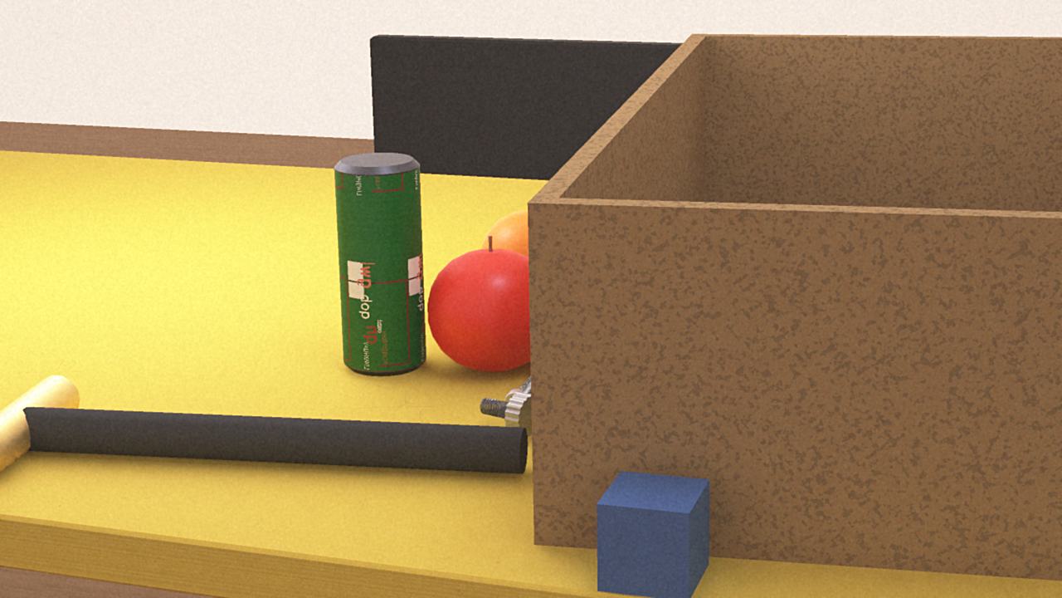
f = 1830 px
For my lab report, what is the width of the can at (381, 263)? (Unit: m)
Approximately 0.052 m
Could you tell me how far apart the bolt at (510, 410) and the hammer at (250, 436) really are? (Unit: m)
Approximately 0.147 m
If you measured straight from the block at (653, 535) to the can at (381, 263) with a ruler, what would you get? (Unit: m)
Approximately 0.362 m
